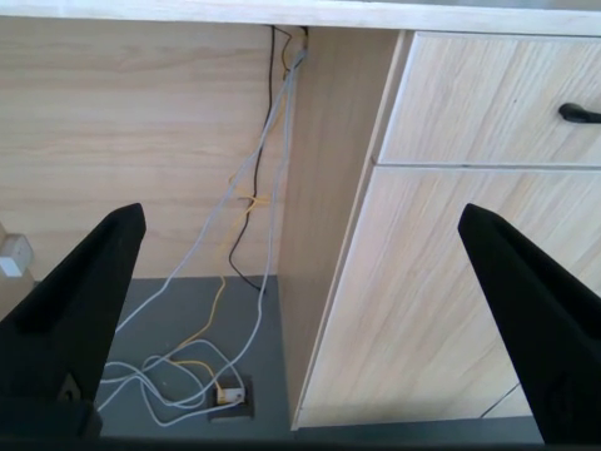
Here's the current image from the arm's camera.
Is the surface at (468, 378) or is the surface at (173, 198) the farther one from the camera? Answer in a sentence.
The surface at (173, 198) is deeper.
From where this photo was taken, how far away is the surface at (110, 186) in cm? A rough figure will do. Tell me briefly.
About 101 cm from the camera.
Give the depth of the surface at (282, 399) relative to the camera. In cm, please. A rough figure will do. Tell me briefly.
106 cm.
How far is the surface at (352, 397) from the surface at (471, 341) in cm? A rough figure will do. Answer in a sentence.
It's about 26 cm.
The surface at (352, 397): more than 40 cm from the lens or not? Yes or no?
yes
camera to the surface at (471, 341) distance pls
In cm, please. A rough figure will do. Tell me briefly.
Depth: 66 cm.
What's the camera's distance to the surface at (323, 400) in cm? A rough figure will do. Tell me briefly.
Roughly 81 cm from the viewpoint.
